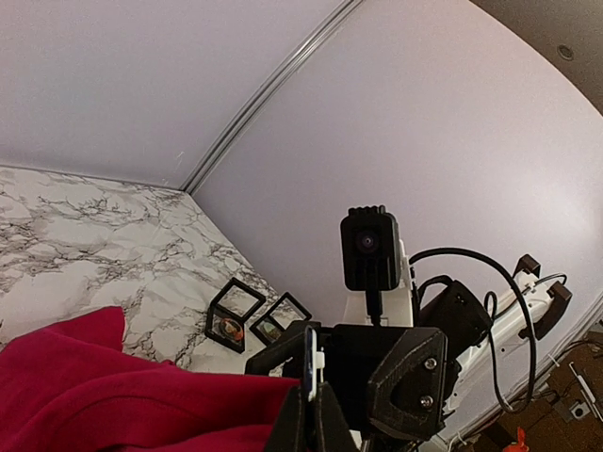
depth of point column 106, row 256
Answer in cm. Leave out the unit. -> 41
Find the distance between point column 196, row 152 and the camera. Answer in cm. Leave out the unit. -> 78
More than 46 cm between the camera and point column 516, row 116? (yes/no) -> yes
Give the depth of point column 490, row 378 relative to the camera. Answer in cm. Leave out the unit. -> 65
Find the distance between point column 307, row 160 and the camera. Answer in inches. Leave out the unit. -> 31
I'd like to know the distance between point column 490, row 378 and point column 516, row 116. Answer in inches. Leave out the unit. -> 26
